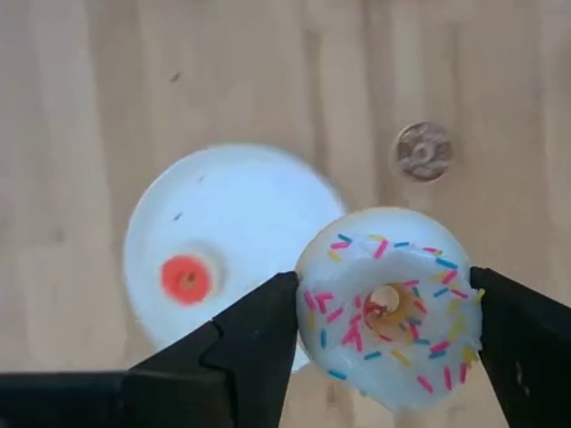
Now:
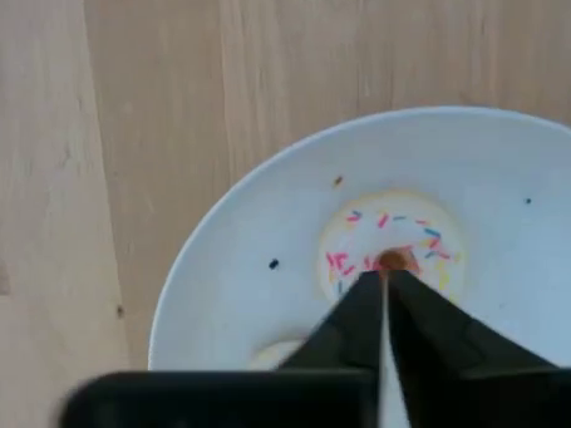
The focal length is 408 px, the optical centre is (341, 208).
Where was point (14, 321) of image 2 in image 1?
[66, 253]
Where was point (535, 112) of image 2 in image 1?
[274, 147]
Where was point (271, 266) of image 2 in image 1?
[175, 219]
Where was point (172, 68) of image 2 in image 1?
[135, 139]
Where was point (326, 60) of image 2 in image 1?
[194, 133]
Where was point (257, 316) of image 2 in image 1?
[172, 240]
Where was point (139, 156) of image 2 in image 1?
[122, 174]
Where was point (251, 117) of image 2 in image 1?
[166, 156]
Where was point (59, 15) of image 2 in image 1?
[92, 122]
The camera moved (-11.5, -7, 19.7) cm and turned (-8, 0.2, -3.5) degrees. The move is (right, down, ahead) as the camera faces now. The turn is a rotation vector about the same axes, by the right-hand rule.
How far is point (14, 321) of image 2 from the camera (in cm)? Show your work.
Match in image 1: (66, 253)
Lens distortion: small
Without the rotation = (66, 253) rotated by (8, -0.2, 3.5) degrees = (64, 179)
Parallax in y = 179 - 321 = -142 px
Pixels from centre = 179 - 208 = -29 px
Depth = (focal length × move down - pixels from centre × move ahead) / parallax = (408 × (-7) - (-29) × 19.7) / (-142) = (-2856 - (-571.3)) / (-142) = -2284.7 / (-142) = 16.1 cm
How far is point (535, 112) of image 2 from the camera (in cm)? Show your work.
Match in image 1: (274, 147)
Lens distortion: small
Without the rotation = (274, 147) rotated by (8, -0.2, 3.5) degrees = (276, 83)
Parallax in x = 276 - 535 = -259 px
Pixels from centre = 276 - 341 = -65 px
Depth = (focal length × move right - pixels from centre × move ahead) / parallax = (408 × (-11.5) - (-65) × 19.7) / (-259) = (-4692 - (-1280.5)) / (-259) = -3411.5 / (-259) = 13.2 cm
